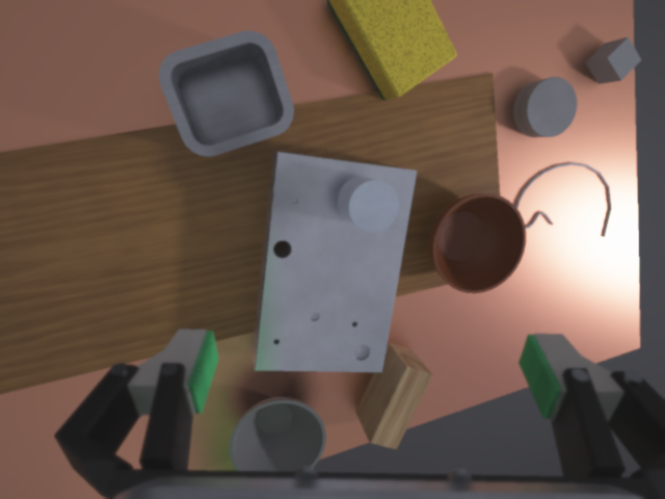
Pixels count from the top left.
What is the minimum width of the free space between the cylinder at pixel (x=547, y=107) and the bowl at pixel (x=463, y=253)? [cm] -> ~7.6 centimeters.
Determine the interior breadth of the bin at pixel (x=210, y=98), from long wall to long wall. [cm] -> ~5.8 centimeters.
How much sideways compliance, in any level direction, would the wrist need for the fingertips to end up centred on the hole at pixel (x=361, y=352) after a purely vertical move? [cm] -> ~14.5 centimeters.
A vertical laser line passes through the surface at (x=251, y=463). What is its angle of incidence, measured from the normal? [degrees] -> ~62 degrees.
